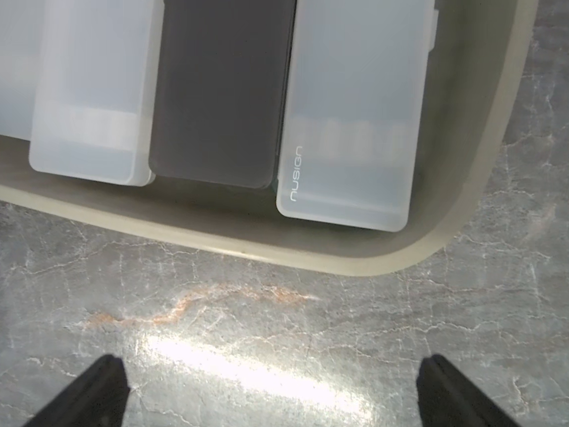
**After going 13 cm forward, am I still short of the beige tub @ (x=202, y=237)? Yes or no?**
no

**Gripper needs to go left or right to reach the beige tub @ (x=202, y=237)?**
left

